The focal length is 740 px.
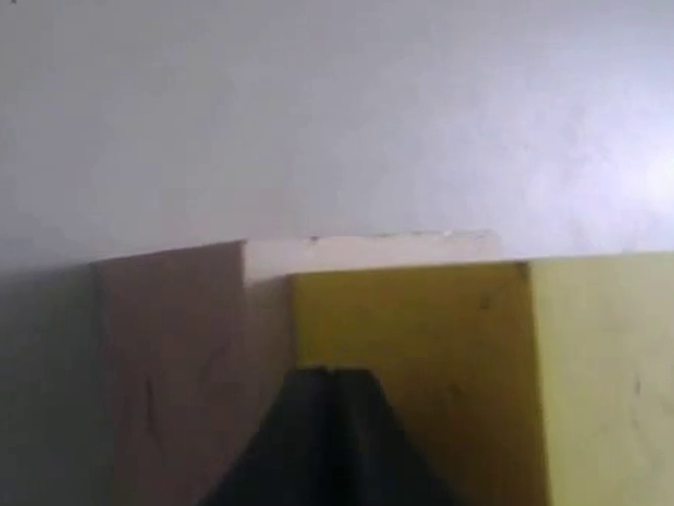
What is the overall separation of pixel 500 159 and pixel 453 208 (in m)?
0.037

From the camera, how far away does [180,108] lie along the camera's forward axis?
8.91 inches

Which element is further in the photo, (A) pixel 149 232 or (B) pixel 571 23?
(B) pixel 571 23

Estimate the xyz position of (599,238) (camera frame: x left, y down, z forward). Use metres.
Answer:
(-0.125, -0.007, 0.358)

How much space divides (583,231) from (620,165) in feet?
0.154

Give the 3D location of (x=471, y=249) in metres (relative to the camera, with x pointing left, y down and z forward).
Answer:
(-0.033, -0.001, 0.184)

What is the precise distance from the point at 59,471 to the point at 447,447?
12.4 centimetres

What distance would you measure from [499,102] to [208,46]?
0.139 metres

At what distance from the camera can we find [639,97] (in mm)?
387

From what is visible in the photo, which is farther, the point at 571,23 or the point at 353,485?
the point at 571,23

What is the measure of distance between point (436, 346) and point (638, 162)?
0.302 meters

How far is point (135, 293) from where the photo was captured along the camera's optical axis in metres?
0.187

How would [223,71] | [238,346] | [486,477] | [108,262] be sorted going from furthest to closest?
1. [223,71]
2. [108,262]
3. [238,346]
4. [486,477]

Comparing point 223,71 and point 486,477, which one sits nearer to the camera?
point 486,477

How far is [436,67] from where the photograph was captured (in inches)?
11.69

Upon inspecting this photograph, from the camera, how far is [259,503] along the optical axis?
0.259 feet

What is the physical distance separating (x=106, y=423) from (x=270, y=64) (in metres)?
0.124

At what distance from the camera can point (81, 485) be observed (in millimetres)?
203

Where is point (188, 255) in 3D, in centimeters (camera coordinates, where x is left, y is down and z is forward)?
(3.2, 0.0, 16.2)

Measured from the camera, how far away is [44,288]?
0.199 meters

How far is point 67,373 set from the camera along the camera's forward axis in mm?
202

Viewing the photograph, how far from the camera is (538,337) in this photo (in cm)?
10.6

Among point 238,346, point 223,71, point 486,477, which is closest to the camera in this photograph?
point 486,477
